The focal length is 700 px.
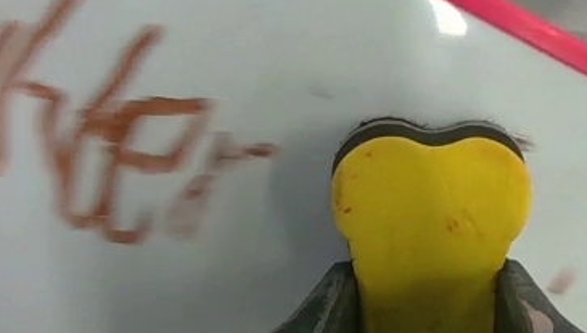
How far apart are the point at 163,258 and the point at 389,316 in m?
0.050

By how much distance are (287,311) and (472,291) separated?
4.4 cm

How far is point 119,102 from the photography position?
0.471 feet

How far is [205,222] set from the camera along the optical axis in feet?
0.484

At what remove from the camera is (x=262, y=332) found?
152 mm

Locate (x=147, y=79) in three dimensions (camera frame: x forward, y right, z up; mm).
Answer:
(142, -27, 17)

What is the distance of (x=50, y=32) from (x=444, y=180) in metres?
0.079

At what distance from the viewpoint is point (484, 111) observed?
13.9cm

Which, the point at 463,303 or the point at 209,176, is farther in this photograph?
the point at 209,176

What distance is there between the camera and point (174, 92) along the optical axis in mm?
142

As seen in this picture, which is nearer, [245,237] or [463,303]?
[463,303]

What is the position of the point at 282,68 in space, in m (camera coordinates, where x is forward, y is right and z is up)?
(0.140, -0.001, 0.019)

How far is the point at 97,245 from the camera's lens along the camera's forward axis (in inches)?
5.92

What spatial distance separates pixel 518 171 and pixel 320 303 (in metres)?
0.042

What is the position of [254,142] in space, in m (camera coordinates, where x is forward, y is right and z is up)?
(0.143, -0.007, 0.005)

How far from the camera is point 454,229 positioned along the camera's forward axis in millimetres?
122

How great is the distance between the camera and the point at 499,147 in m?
0.119

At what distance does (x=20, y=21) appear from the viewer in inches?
5.59

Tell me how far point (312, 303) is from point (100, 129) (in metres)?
0.057

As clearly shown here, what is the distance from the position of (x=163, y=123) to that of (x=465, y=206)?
6.2cm
